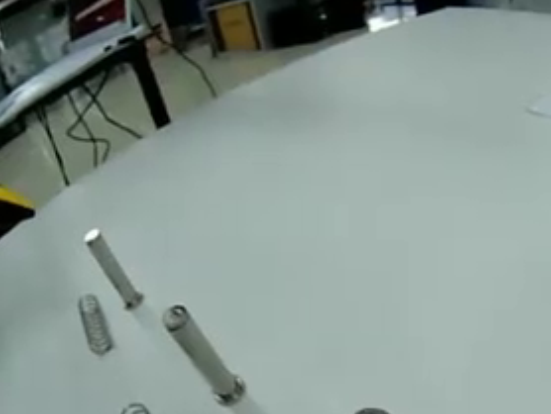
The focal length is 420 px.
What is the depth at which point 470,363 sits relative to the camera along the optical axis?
16.2 centimetres

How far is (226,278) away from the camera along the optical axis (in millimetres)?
270

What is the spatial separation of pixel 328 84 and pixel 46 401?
1.671 feet

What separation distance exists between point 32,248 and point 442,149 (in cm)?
44.4

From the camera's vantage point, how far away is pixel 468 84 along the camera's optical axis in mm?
453

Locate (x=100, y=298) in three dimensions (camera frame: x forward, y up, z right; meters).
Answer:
(0.299, -0.065, -0.138)

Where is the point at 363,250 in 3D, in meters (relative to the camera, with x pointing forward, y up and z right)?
(0.251, -0.026, 0.054)

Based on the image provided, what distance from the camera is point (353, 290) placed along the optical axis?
226 mm

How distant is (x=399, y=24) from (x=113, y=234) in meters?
0.809

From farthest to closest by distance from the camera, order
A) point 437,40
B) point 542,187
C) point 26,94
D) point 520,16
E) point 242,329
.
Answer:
point 520,16 > point 437,40 > point 26,94 > point 542,187 > point 242,329

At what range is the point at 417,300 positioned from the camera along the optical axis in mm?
204

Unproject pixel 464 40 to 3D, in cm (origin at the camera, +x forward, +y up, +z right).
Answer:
(64.7, 30.6, 31.6)

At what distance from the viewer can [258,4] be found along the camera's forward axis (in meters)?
4.270

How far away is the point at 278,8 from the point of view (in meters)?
4.403

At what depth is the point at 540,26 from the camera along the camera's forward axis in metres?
0.682

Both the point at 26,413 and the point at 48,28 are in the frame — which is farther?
the point at 48,28

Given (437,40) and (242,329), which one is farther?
(437,40)

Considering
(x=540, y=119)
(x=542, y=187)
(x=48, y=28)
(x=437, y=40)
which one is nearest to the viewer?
(x=542, y=187)

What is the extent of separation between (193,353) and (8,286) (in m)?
0.326

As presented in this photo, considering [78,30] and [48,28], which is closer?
[78,30]

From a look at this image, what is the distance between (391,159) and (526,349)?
210mm

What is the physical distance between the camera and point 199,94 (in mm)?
3578

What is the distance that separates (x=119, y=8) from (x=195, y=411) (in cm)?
57.8
